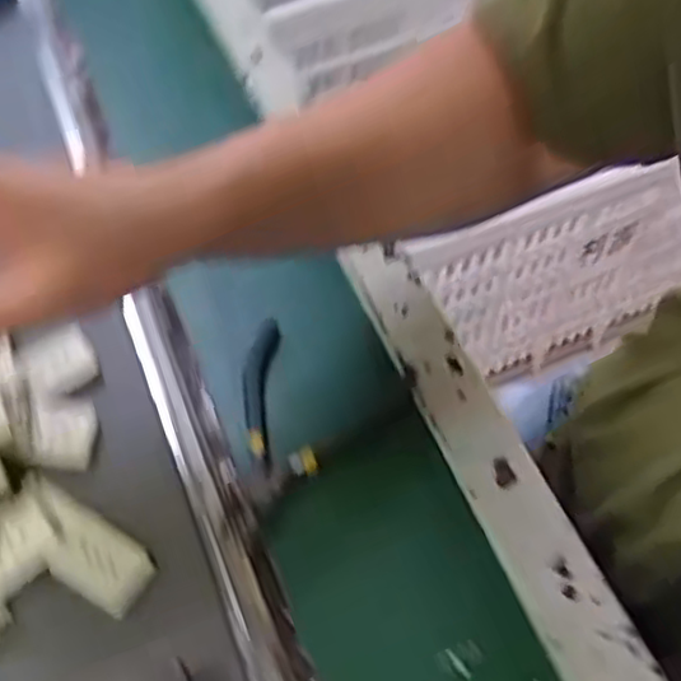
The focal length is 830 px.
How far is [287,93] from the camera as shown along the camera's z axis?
957 millimetres

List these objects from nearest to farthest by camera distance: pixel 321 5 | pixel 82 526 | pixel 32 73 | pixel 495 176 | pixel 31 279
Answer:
pixel 31 279 → pixel 82 526 → pixel 495 176 → pixel 32 73 → pixel 321 5

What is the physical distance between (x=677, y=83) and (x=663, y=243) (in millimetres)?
586

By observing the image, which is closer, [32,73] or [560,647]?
[560,647]

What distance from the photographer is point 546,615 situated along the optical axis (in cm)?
37.1

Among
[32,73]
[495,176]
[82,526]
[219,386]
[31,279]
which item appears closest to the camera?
[31,279]

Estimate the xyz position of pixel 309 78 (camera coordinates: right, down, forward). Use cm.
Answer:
(-3.5, -28.8, 95.7)

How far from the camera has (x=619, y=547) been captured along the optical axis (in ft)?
1.355

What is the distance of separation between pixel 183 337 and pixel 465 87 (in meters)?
0.198

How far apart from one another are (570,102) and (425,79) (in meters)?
0.066

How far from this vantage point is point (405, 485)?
430 millimetres

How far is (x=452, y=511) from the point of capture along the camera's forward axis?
429 mm

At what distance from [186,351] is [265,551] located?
5.04 inches

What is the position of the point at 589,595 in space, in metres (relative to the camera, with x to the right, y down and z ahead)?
(0.114, 0.117, 0.377)

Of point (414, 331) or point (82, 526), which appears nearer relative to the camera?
point (82, 526)

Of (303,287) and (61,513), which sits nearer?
(61,513)

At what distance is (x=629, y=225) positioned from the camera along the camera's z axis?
0.828m

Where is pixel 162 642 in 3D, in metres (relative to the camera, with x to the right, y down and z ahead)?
(-0.076, 0.129, 0.341)

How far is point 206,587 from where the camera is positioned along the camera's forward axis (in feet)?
1.207

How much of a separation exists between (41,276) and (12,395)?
11.4 cm

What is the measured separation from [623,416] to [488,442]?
0.228 ft

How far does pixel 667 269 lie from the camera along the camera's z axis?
3.010 ft

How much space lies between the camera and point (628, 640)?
36.4 cm
